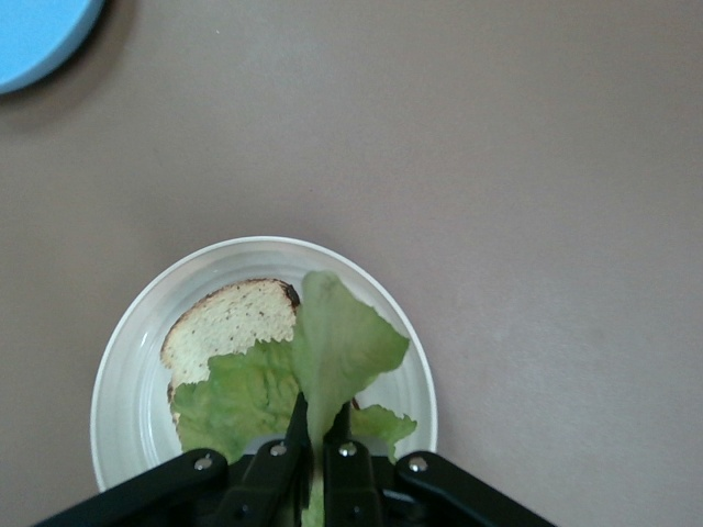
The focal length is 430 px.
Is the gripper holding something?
Yes, a green leaf.
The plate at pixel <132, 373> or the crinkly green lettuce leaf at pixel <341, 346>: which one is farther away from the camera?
the plate
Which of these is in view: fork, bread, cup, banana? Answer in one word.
Bread
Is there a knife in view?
No, there is no knife in view.
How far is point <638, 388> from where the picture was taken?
22.9 cm
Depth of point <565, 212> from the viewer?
25.0 cm
